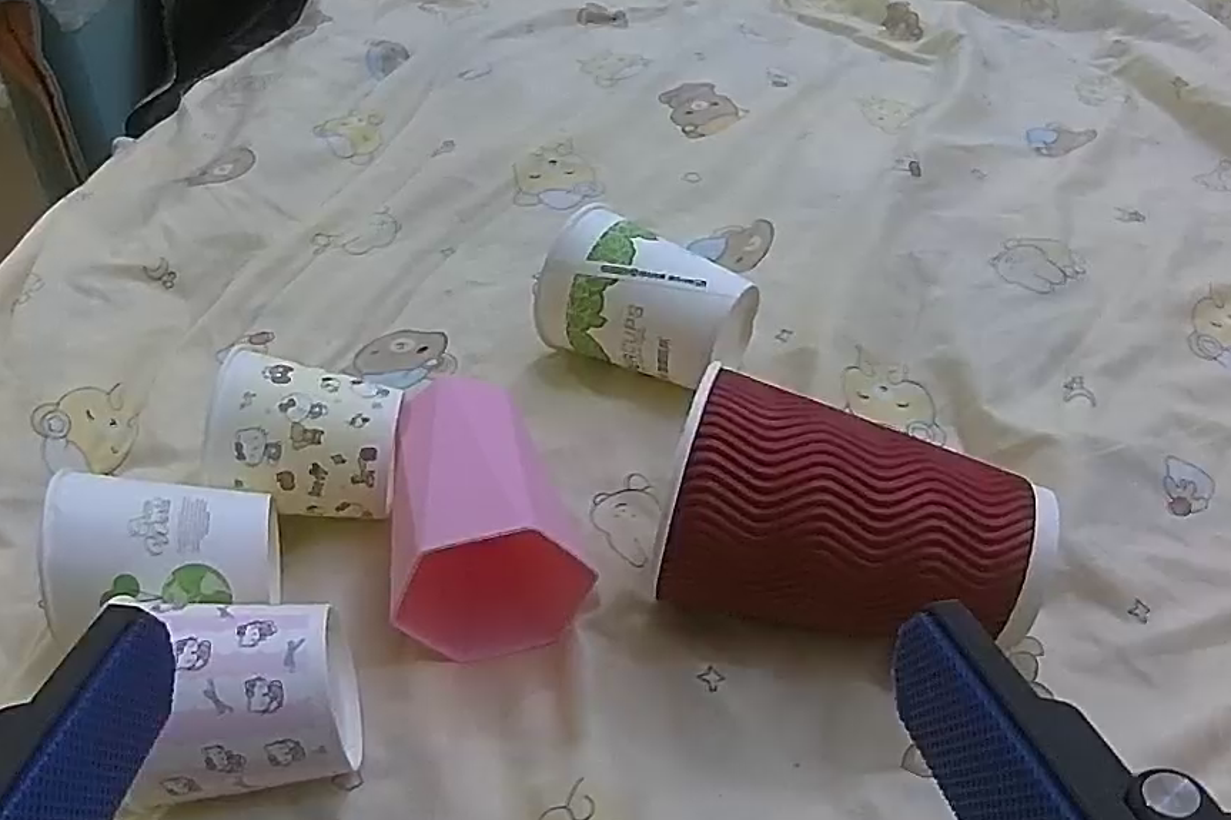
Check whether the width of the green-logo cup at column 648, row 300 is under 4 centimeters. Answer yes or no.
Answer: no
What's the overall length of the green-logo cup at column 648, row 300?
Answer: 9.6 centimeters
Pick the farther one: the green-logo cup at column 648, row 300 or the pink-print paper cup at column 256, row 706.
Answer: the green-logo cup
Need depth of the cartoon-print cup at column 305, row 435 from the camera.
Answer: 32.4 centimeters
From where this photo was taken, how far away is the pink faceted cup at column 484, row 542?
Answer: 26.8 centimeters
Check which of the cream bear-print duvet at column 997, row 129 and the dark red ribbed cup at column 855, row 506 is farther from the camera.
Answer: the cream bear-print duvet
